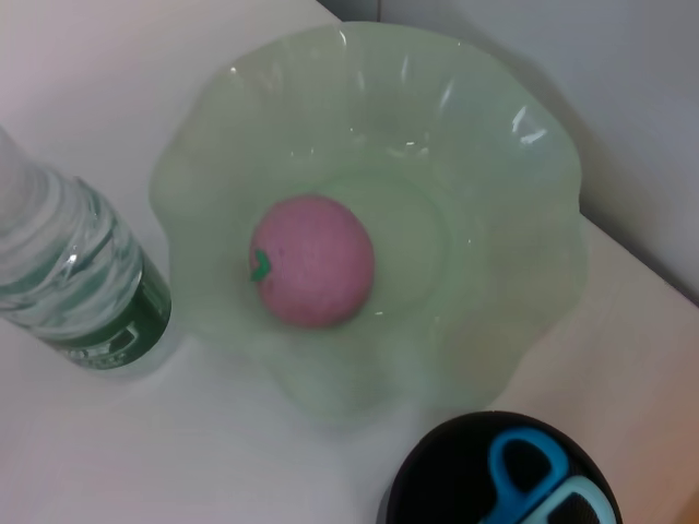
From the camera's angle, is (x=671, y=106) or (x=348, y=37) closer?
(x=671, y=106)

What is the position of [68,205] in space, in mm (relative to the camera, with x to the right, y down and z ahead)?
(-100, -20, 232)

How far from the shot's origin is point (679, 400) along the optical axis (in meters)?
0.351

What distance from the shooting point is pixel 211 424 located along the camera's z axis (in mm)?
338

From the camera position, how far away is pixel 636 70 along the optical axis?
307 millimetres

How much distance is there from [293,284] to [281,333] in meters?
0.030

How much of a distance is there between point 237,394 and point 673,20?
0.869ft

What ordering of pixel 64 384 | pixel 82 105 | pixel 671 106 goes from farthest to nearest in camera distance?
1. pixel 82 105
2. pixel 64 384
3. pixel 671 106

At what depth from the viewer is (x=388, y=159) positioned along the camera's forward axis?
0.392m

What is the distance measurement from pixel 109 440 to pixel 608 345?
0.870ft

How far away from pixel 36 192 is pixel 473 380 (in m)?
0.213

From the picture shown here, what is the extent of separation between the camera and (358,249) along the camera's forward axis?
323mm

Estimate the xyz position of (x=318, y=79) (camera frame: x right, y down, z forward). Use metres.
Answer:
(-0.021, -0.103, 0.370)

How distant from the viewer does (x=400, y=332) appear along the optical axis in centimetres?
35.5

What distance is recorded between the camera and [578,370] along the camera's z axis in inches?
14.00

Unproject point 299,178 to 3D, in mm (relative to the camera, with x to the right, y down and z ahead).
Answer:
(-33, -49, 384)

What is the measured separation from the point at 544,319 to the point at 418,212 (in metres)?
0.096

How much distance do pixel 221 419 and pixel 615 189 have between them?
0.248 m

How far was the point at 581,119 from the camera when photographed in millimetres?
356

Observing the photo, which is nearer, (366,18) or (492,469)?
(492,469)

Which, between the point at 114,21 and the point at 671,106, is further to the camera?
the point at 114,21

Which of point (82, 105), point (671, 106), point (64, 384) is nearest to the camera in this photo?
point (671, 106)

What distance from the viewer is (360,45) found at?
36.6cm
